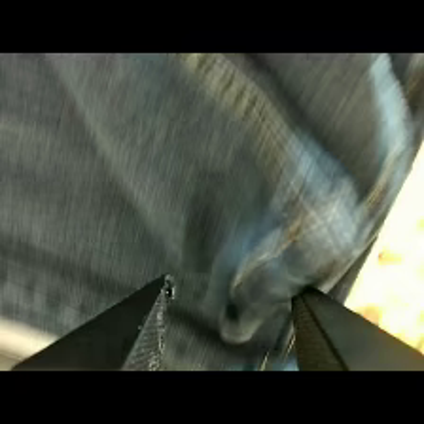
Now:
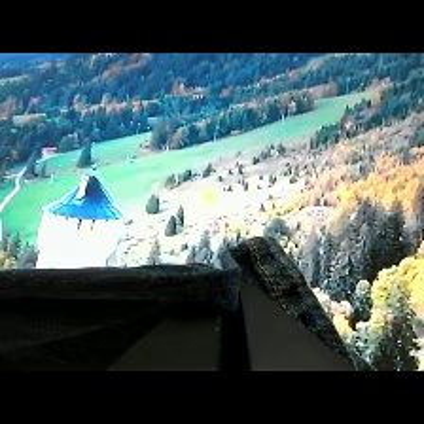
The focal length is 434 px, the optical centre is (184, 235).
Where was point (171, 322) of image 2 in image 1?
on the gripper
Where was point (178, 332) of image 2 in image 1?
on the gripper
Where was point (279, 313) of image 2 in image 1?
on the gripper
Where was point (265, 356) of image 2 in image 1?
on the gripper
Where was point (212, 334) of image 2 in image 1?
on the gripper
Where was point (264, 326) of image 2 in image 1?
on the gripper
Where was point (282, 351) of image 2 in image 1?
on the gripper
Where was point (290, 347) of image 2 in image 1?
on the gripper
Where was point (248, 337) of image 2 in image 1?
on the gripper
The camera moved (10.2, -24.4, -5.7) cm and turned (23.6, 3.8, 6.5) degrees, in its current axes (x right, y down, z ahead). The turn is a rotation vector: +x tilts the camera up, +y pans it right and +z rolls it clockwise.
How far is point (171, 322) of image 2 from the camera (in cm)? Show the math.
In image 1: it moves with the camera, so can't triangulate
Estimated depth ≈ 12.1 cm
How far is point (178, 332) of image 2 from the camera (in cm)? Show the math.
In image 1: it moves with the camera, so can't triangulate
Estimated depth ≈ 11.5 cm
